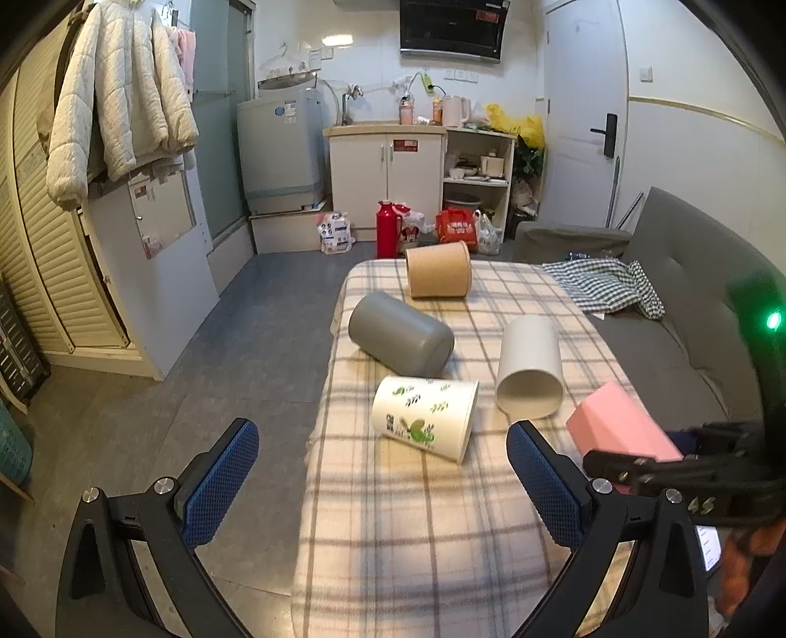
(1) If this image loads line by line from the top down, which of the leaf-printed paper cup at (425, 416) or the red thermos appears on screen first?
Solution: the red thermos
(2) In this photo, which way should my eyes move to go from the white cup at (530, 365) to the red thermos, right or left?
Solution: left
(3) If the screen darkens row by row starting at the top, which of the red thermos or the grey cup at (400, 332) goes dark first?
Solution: the red thermos
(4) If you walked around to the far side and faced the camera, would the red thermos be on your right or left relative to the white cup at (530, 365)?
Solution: right
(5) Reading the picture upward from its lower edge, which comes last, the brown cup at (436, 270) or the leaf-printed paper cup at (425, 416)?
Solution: the brown cup
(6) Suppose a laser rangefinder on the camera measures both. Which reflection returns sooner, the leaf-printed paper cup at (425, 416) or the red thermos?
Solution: the leaf-printed paper cup
